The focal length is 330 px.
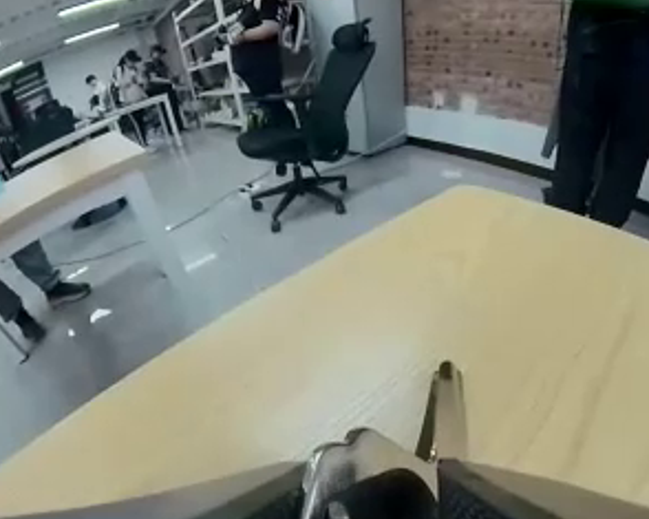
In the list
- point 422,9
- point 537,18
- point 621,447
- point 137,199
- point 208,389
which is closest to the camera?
point 621,447

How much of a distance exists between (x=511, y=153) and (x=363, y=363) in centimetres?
261.4

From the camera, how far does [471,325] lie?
0.203m

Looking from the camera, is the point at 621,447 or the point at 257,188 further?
the point at 257,188

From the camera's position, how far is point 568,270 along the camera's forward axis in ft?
0.756

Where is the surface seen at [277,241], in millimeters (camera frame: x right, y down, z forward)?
(-266, -100, 1881)

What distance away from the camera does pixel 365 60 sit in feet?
5.601

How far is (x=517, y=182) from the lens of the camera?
82.88 inches

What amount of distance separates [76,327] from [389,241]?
1929 millimetres

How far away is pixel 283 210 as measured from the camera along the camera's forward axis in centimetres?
217.7

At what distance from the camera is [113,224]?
8.523 ft

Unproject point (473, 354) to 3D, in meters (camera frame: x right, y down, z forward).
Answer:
(0.090, 0.057, 0.184)

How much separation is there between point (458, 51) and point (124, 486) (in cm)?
289.0

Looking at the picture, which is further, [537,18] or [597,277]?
[537,18]

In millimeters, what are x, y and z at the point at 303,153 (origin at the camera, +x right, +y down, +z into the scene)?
(-124, -597, 1870)

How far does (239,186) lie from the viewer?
8.787ft

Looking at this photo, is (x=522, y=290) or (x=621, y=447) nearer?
(x=621, y=447)

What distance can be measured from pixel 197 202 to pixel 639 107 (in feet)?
8.927

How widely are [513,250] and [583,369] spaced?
133 mm

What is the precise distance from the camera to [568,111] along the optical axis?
1.048 metres

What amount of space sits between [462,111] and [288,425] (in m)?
2.803

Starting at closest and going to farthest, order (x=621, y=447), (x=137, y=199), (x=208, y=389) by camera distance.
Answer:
(x=621, y=447) → (x=208, y=389) → (x=137, y=199)

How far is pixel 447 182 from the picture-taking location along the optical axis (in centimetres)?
221.0
